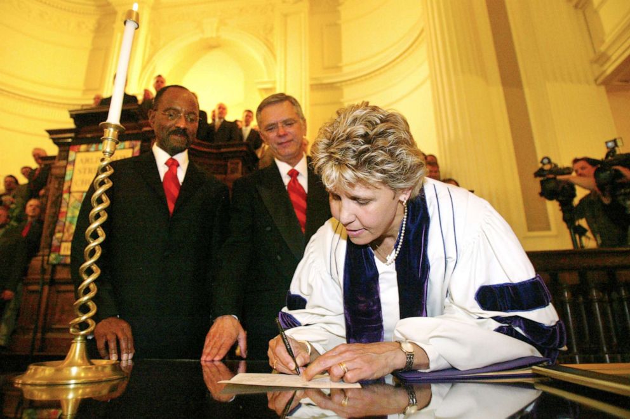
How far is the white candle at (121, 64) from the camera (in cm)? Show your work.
Edge pixels: (135, 3), (114, 125)
True size ~ 37.0 cm
Size in the image = sqrt((135 - 114)**2 + (125 - 3)**2) = 124 px
Focal length ~ 390 px
Depth = focal length * true size / size in the image = 390 * 37.0 / 124 = 116.4 cm
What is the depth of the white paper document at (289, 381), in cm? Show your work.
Edge pixels: (220, 380), (361, 386)
True size ~ 31.4 cm
Size in the image = sqrt((361 - 220)**2 + (386 - 380)**2) = 141 px
Depth = focal length * true size / size in the image = 390 * 31.4 / 141 = 86.9 cm
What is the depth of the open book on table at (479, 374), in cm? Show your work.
Edge pixels: (400, 380), (552, 362)
True size ~ 38.1 cm
Size in the image = sqrt((552 - 400)**2 + (380 - 362)**2) = 153 px
Depth = focal length * true size / size in the image = 390 * 38.1 / 153 = 97.1 cm
